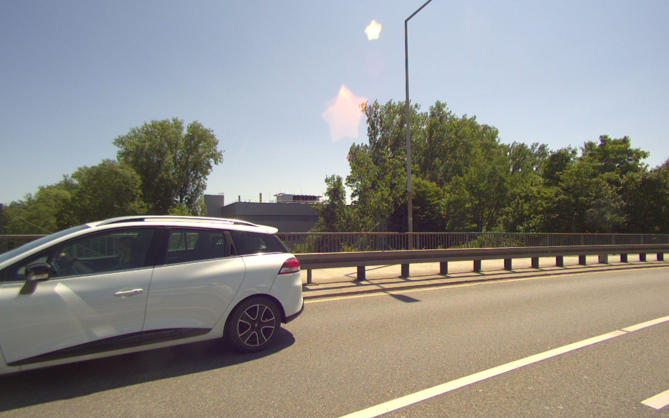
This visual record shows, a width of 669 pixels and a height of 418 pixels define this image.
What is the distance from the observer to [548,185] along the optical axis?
34072 mm

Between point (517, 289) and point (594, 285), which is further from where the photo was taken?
point (594, 285)

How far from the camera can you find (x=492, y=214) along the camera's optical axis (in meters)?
44.6

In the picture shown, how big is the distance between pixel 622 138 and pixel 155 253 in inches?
1485

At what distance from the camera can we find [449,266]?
10.6 metres

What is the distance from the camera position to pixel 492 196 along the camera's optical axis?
43.7m

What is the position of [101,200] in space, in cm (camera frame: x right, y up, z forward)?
(-4806, 160, 7604)

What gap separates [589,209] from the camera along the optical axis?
89.7 feet

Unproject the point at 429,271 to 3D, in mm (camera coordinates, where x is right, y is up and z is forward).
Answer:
(2474, -1577, 9689)

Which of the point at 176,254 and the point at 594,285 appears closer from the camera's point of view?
the point at 176,254

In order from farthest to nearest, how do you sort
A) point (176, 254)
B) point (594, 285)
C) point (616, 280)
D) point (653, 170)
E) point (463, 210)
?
point (463, 210) → point (653, 170) → point (616, 280) → point (594, 285) → point (176, 254)

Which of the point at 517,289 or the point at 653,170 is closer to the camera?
the point at 517,289

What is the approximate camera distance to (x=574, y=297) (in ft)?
23.7

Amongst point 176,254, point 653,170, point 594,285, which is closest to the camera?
point 176,254

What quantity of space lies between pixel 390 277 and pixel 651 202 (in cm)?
2899

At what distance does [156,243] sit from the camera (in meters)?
3.98

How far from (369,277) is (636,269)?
935 cm

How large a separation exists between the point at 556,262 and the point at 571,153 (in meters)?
25.2

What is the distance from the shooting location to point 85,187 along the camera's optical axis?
7588 centimetres

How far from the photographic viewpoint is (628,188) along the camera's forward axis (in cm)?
2808

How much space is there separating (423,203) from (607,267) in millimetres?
37745

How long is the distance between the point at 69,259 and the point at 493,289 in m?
7.57

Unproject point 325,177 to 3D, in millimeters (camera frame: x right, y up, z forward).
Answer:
(-1101, 3766, 45679)
